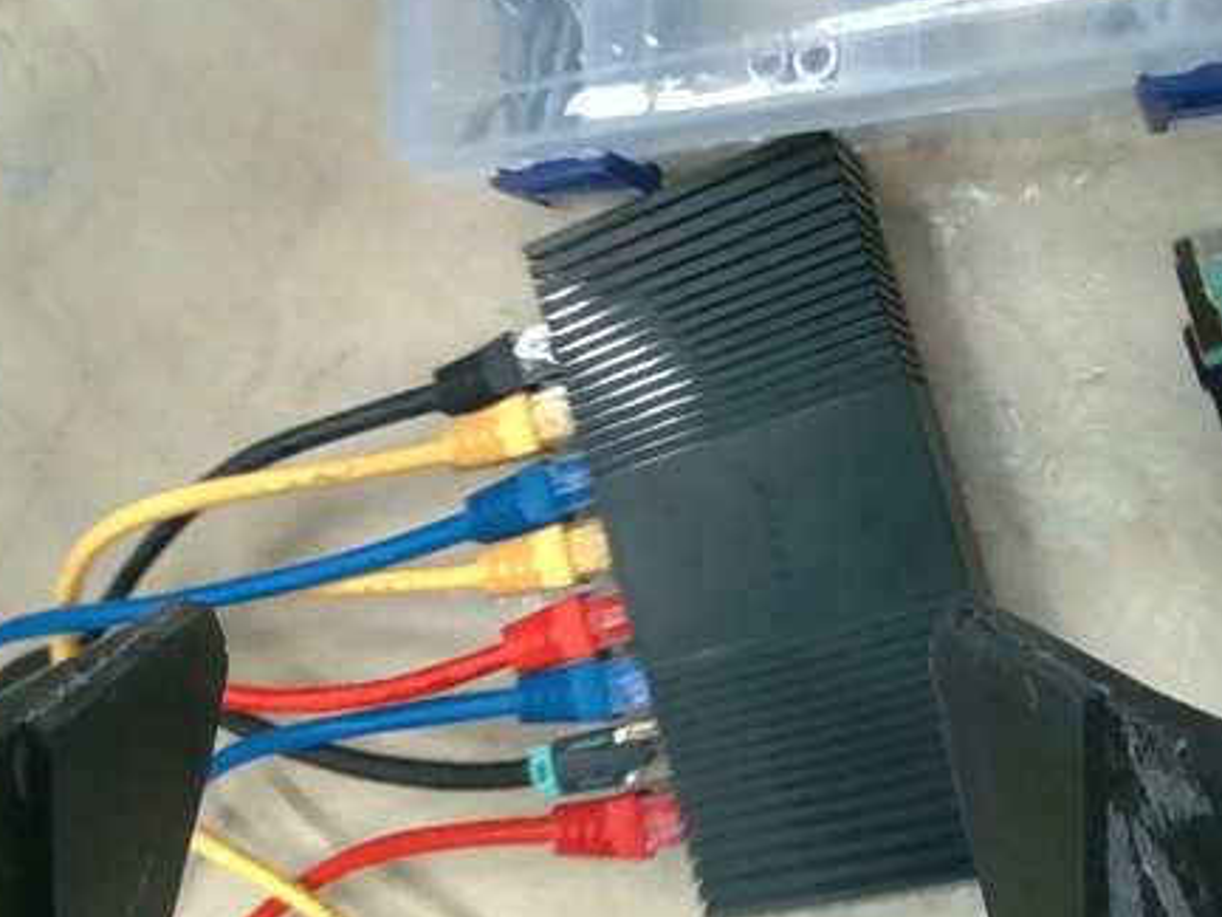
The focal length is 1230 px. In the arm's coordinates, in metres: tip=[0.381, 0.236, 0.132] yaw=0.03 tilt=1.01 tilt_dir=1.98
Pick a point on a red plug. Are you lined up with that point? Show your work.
Red plug: at (571, 630)
Spot straight below the gripper: (823, 676)
Error right in the image ≈ -0.056 m
Error up in the image ≈ 0.009 m
Image right, in the arm's axes = (cos(yaw), sin(yaw)) = (cos(0.03), sin(0.03)) = (1.000, 0.030)
Image up, in the arm's axes = (-sin(yaw), cos(yaw)) = (-0.030, 1.000)
Move = error right × image right + error up × image up = -0.056 × (1.000, 0.030) + 0.009 × (-0.030, 1.000) = (-0.056, 0.007) m
Target = tip + move = (0.381, 0.236) + (-0.056, 0.007) = (0.325, 0.243) m
Length of the move = √((-0.056)² + 0.007²) = 0.056 m
Lined up (within 0.02 m)? 0.056 ≥ 0.02, so no
